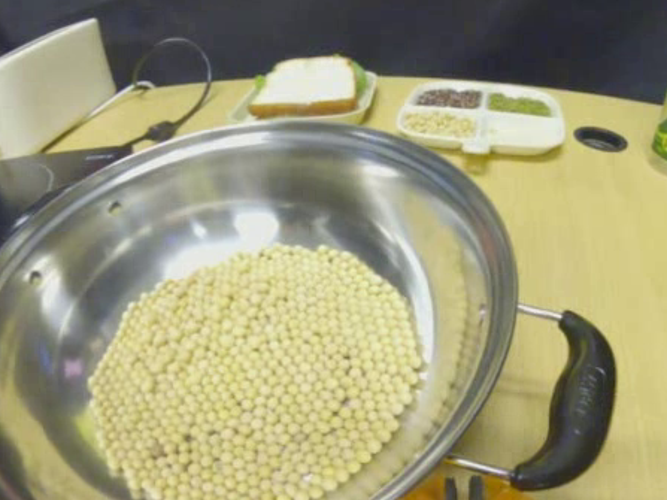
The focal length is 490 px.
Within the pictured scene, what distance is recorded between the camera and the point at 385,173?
0.251 meters

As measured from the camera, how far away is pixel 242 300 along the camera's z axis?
0.864 ft

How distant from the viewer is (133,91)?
713mm

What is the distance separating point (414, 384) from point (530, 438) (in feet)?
0.205

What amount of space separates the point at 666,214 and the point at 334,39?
0.579 meters

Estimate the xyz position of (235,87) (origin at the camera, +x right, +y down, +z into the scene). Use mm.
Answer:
(-151, -262, 648)

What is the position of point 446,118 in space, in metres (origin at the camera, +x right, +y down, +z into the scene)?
(0.106, -0.150, 0.453)

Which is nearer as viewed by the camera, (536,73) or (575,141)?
(575,141)

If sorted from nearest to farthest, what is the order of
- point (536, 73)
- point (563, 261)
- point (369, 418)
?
point (369, 418), point (563, 261), point (536, 73)

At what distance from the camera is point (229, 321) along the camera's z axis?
25.3 centimetres

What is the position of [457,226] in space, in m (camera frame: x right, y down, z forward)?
(0.055, -0.013, 0.212)

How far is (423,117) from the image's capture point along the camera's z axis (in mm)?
458

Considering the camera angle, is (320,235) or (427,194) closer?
(427,194)

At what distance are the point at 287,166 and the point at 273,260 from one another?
6.3 cm

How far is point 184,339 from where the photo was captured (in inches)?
9.78

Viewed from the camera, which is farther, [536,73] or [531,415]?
[536,73]

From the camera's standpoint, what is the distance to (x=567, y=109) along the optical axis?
1.613 feet

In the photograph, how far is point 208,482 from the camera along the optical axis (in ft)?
0.587

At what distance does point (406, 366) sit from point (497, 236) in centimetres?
8.2

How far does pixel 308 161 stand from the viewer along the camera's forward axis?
27.8 cm

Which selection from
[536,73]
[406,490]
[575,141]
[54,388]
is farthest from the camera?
[536,73]

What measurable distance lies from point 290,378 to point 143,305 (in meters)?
0.112

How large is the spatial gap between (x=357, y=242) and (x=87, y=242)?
0.170 metres
